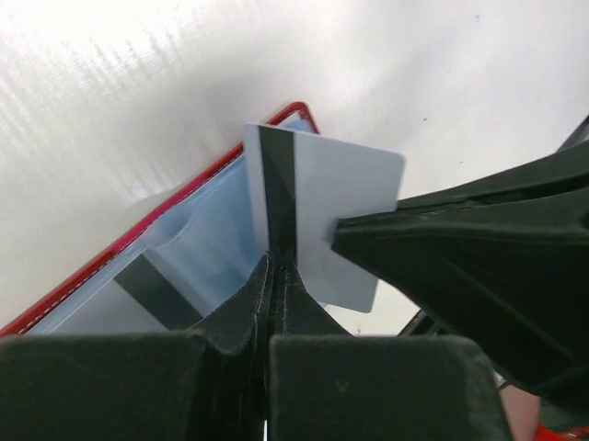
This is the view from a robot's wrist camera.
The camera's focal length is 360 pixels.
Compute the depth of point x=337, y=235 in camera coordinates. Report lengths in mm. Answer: roughly 128 mm
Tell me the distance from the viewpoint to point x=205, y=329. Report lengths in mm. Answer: roughly 79 mm
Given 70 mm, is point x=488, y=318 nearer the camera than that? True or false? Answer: false
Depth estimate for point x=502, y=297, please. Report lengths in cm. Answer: roughly 10.1 cm
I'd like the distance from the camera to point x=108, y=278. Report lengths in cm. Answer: roughly 12.7 cm
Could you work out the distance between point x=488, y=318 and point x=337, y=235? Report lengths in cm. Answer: roughly 5.4 cm
